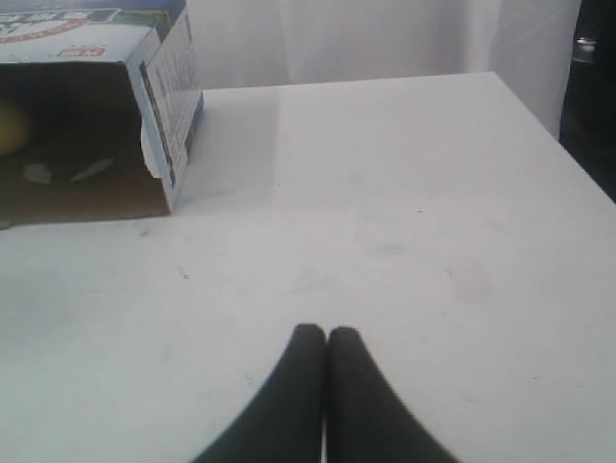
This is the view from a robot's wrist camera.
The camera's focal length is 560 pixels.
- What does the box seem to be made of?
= It appears to be made of cardboard, with a brown inside and a printed outside.
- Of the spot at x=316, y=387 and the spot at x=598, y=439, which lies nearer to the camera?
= spot at x=316, y=387
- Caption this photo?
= A robot gripper hovers over a mostly empty white tabletop with an open box at the upper left.
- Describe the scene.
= A pale, slightly marked table surface fills most of the view, with dark gripper fingers pointing in from the bottom edge. At the upper left, a printed box lies with its open side facing the camera, and a rounded tan object is partly visible in its shadowy interior. A light-coloured backdrop runs behind the table.
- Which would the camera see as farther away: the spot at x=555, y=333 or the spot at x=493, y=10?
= spot at x=493, y=10
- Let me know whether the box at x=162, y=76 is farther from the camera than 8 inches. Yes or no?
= yes
